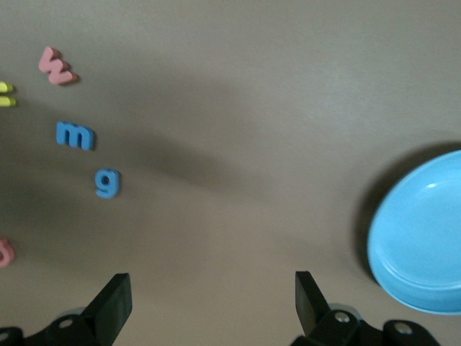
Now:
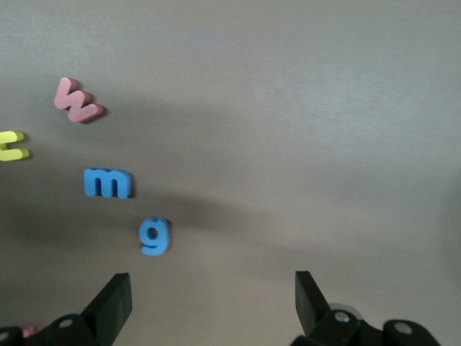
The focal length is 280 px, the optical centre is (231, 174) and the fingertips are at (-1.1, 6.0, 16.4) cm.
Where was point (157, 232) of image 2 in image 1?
[109, 180]
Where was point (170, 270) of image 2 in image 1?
[117, 212]
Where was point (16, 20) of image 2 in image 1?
out of view
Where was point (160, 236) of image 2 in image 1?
[111, 183]
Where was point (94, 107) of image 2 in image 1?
[70, 75]
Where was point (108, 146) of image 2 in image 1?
[78, 107]
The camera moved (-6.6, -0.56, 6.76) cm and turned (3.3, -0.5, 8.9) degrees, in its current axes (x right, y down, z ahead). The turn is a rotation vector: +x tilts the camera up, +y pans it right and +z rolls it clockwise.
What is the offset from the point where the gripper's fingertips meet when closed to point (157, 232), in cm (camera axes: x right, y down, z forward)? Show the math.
In image 1: (109, 180)
Lens distortion: small
Corrected for the turn = (109, 180) rotated by (-3.3, 0.5, -8.9) degrees = (115, 215)
Disparity in x = 115 - 157 = -42 px
Pixels from centre = 115 - 231 = -116 px
Depth = (focal length * move right - pixels from centre * move ahead) / disparity = (280 * (-6.6) - (-116) * 6.76) / (-42) = (-1848 - (-784.16)) / (-42) = -1063.84 / (-42) = 25.3 cm
Right of the camera = (x - centre x) * depth / focal length = (157 - 231) * 25.3 / 280 = -6.7 cm
Down from the camera = (y - centre y) * depth / focal length = (232 - 174) * 25.3 / 280 = 5.2 cm
Offset = (right, down, depth) - fingertips = (-6.7, 5.2, 25.3) - (-1.1, 6.0, 16.4) = (-5.6, -0.8, 8.9) cm
Would the fingertips close on that exact spot? no
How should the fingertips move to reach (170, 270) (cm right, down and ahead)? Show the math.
In image 1: (117, 212)
Lens distortion: small
Corrected for the turn = (117, 212) rotated by (-3.3, 0.5, -8.9) degrees = (127, 246)
Disparity in x = 127 - 170 = -43 px
Pixels from centre = 127 - 231 = -104 px
Depth = (focal length * move right - pixels from centre * move ahead) / disparity = (280 * (-6.6) - (-104) * 6.76) / (-43) = (-1848 - (-703.04)) / (-43) = -1144.96 / (-43) = 26.6 cm
Right of the camera ≈ -5.9 cm
Down from the camera ≈ 9.3 cm
Offset = (right, down, depth) - fingertips = (-5.9, 9.3, 26.6) - (-1.1, 6.0, 16.4) = (-4.8, 3.3, 10.2) cm
Would the fingertips close on that exact spot? no
